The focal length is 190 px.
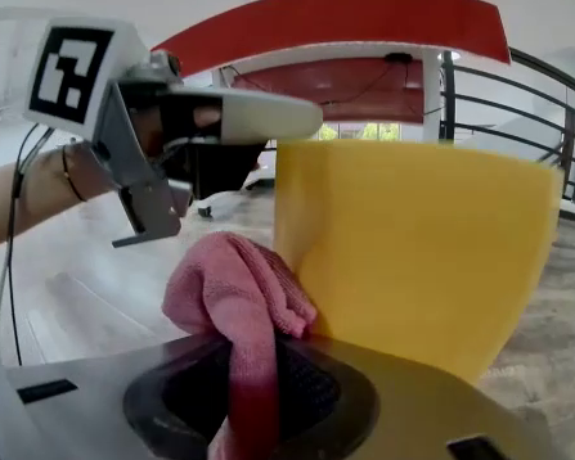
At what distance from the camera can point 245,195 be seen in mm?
1101

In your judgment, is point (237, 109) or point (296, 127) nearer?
point (237, 109)

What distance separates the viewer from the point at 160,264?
1.645ft

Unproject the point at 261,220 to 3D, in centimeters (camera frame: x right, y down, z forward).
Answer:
(-10.1, -3.8, 76.4)

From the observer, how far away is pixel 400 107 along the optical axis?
803 millimetres

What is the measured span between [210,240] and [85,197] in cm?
12.4

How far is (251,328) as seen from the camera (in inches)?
3.35

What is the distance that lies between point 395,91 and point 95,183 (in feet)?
3.746

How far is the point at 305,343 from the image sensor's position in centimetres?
8.8

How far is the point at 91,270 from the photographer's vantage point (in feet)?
1.466

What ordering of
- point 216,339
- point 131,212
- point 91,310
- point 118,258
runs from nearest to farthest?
point 216,339
point 131,212
point 91,310
point 118,258

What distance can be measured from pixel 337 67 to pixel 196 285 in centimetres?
119.0

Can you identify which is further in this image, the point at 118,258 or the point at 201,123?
the point at 118,258

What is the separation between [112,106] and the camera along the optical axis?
0.206 ft

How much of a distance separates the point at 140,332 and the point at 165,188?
1.156 ft

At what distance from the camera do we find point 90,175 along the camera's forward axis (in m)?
0.097

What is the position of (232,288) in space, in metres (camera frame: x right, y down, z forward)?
(-0.027, 0.029, 0.091)
